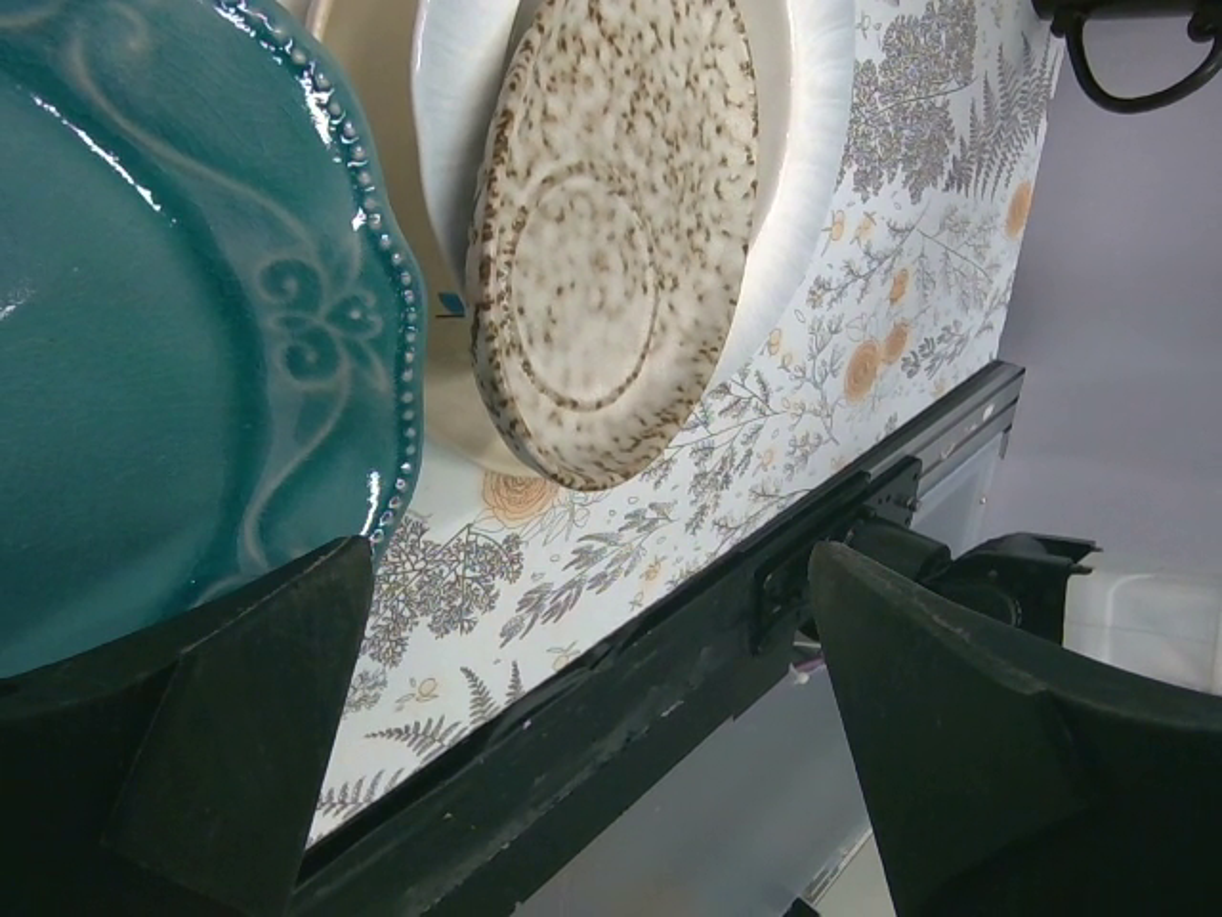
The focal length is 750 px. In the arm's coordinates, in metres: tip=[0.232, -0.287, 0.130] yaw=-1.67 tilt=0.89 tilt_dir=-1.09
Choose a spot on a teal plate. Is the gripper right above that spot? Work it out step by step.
Teal plate: pixel (214, 323)
Where the gripper would land: (432, 474)
Error right in the image ≈ -0.039 m
Error up in the image ≈ 0.043 m
Image right, in the arm's axes = (cos(yaw), sin(yaw)) = (cos(-1.67), sin(-1.67)) = (-0.099, -0.995)
Image up, in the arm's axes = (-sin(yaw), cos(yaw)) = (0.995, -0.099)
Move = error right × image right + error up × image up = -0.039 × (-0.099, -0.995) + 0.043 × (0.995, -0.099) = (0.047, 0.035) m
New position = tip + move = (0.232, -0.287) + (0.047, 0.035) = (0.279, -0.252) m
Length of the move = √(0.047² + 0.035²) = 0.059 m
Lined up (within 0.02 m)? 0.059 ≥ 0.02, so no
